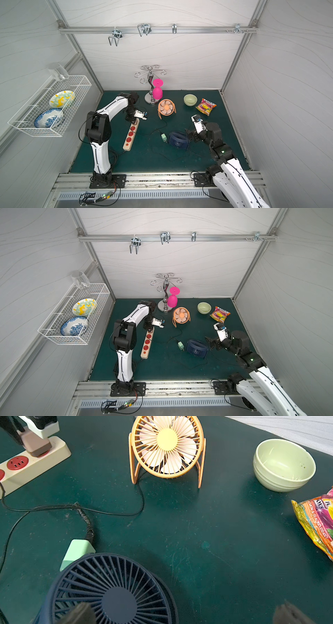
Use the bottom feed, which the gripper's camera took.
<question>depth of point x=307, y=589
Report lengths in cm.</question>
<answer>30.2</answer>
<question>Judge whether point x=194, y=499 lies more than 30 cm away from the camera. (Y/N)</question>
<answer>Y</answer>
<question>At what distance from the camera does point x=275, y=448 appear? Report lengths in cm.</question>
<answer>40.0</answer>
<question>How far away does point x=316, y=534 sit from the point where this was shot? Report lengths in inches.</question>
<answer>12.5</answer>
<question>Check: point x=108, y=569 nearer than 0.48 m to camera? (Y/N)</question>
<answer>Y</answer>
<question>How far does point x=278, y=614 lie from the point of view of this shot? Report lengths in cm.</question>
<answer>8.6</answer>
